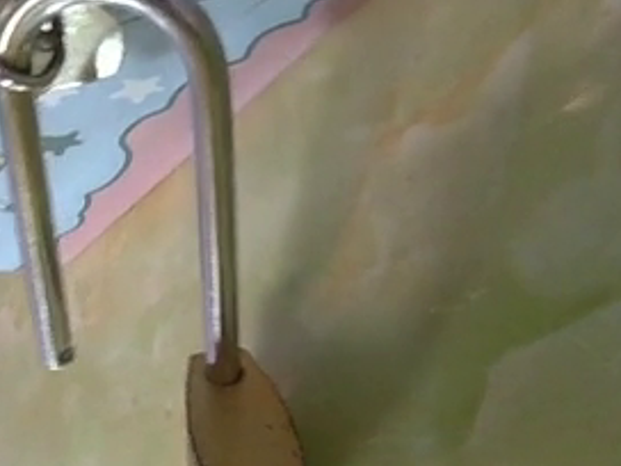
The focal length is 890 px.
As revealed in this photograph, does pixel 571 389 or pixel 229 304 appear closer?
pixel 571 389

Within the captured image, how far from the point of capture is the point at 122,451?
0.16m

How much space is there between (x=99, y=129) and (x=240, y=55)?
0.89 inches

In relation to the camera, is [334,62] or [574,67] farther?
[334,62]

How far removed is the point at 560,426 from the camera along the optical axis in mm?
94

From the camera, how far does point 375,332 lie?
11.2cm

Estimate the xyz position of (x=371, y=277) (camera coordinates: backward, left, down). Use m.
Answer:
(-0.113, -0.007, 0.005)

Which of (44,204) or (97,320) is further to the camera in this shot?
(97,320)

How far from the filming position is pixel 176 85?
0.12m

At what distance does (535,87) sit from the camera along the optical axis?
95 millimetres

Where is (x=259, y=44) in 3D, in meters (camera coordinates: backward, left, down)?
(-0.114, 0.007, -0.024)

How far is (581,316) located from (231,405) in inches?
1.89

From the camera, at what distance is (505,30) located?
0.10 m

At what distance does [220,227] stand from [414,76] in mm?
29

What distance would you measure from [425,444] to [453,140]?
0.04 metres

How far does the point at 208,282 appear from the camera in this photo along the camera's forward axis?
11.2cm

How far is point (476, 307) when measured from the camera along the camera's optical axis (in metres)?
0.10

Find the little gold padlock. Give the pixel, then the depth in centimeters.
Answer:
(243,437), 11.3 centimeters
